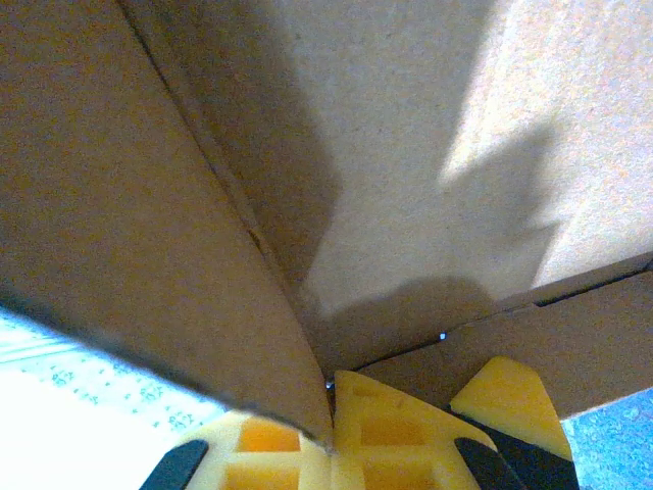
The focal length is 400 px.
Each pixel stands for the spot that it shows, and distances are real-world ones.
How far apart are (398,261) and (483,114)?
37mm

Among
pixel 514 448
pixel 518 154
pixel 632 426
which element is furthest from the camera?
pixel 632 426

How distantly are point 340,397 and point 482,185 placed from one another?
0.05 m

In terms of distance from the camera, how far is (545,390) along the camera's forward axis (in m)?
0.12

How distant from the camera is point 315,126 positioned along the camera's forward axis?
63 mm

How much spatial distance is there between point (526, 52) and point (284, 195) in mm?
46

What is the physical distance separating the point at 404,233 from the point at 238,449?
0.173 ft

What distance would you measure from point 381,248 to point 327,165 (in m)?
0.03

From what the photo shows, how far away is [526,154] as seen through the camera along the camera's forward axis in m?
0.08

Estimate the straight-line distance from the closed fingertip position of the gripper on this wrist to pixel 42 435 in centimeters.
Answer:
85.8

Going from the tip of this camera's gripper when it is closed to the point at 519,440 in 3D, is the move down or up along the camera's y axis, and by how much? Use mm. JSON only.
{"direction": "down", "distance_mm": 21}

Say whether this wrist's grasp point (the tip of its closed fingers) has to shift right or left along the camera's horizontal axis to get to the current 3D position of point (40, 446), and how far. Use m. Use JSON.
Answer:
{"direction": "left", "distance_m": 0.509}

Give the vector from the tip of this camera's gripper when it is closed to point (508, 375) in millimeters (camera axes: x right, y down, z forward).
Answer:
(57, 6, 33)

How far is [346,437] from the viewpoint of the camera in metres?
0.07

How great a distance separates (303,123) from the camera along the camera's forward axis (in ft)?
0.20

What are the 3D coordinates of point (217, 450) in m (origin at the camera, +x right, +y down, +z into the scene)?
(-0.017, 0.032, 0.061)

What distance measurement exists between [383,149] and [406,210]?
0.057 ft

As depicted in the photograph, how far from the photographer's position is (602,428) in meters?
0.23

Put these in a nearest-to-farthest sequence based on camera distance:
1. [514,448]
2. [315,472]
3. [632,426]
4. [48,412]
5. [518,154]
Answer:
1. [315,472]
2. [518,154]
3. [514,448]
4. [632,426]
5. [48,412]

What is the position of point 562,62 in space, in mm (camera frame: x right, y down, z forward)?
(40, -31, 67)

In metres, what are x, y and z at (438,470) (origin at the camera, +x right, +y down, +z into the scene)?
(0.016, 0.033, 0.057)

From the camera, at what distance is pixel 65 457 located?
68.2 cm

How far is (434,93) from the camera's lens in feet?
0.21

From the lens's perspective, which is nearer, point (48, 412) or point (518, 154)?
point (518, 154)

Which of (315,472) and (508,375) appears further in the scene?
(508,375)

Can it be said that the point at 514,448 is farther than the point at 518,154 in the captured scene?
Yes

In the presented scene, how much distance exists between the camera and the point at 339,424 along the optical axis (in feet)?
0.23
